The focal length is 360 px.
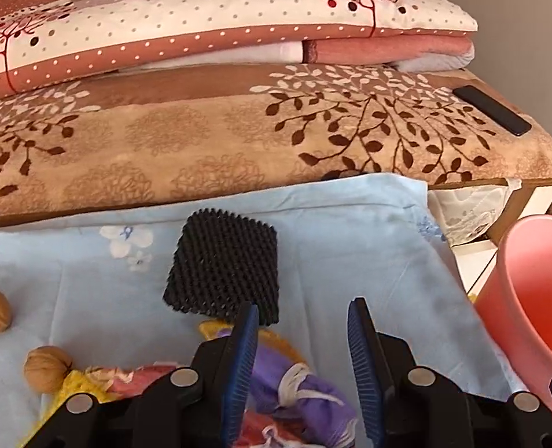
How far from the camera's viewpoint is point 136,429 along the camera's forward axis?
0.06m

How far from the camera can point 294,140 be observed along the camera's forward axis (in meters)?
0.41

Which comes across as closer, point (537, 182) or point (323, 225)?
point (323, 225)

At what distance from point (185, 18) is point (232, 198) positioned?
0.32m

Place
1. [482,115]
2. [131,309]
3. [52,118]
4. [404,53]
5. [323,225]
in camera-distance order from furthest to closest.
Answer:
[404,53] → [482,115] → [52,118] → [323,225] → [131,309]

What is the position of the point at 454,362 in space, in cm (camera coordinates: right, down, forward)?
(13.6, 10.8, 23.5)

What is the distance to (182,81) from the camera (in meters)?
0.49

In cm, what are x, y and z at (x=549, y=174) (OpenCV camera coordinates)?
(46.0, -8.3, 46.9)

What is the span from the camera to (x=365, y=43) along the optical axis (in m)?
0.55

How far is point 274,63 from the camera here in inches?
21.82

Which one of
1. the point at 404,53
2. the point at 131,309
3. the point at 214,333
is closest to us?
the point at 214,333

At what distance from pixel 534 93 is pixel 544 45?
0.768 feet

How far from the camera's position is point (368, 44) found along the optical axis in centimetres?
55.3

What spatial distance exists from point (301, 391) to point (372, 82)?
1.695 ft

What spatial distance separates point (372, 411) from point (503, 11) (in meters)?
1.88

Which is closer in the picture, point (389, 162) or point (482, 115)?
point (389, 162)

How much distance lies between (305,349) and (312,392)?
0.235 feet

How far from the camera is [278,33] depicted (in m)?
0.50

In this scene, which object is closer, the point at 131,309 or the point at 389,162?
the point at 131,309

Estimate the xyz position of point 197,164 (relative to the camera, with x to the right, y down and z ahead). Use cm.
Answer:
(-8.6, -6.4, 37.8)

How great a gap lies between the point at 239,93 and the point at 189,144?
4.96 inches

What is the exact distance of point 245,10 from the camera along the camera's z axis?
1.527 ft

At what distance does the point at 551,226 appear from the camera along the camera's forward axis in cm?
31.6
